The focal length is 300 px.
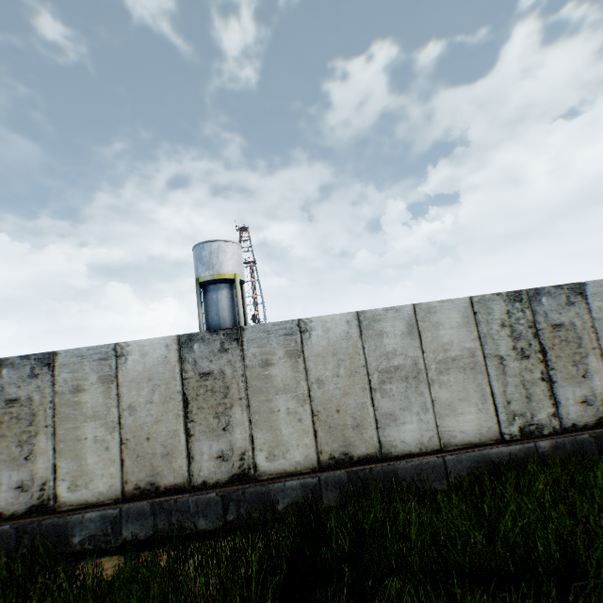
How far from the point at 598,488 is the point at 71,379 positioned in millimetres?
9537

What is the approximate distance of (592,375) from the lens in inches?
243

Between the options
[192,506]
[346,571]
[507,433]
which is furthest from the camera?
[507,433]

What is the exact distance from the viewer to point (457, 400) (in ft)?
19.8

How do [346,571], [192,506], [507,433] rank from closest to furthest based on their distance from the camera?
[346,571] < [192,506] < [507,433]

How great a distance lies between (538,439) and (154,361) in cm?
773

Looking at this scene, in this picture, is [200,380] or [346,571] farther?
[200,380]

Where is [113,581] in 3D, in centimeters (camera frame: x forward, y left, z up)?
(451, 281, -419)

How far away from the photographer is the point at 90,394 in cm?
587

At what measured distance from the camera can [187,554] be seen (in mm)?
5020

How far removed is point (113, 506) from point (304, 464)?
11.8 ft

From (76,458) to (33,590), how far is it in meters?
2.02

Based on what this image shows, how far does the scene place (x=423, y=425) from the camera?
595 centimetres

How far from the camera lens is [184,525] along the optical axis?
5.53 metres

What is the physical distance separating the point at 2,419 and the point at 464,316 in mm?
9354

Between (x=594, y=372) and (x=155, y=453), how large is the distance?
8.93m

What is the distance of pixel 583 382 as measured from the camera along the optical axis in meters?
6.16

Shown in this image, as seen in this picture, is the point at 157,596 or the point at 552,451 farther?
the point at 552,451

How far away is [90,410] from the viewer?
229 inches

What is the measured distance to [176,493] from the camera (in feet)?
18.5

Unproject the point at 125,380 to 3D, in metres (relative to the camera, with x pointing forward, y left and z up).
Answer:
(5.93, 3.46, -1.55)

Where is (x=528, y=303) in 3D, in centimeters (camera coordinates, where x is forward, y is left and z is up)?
(638, -479, -5)
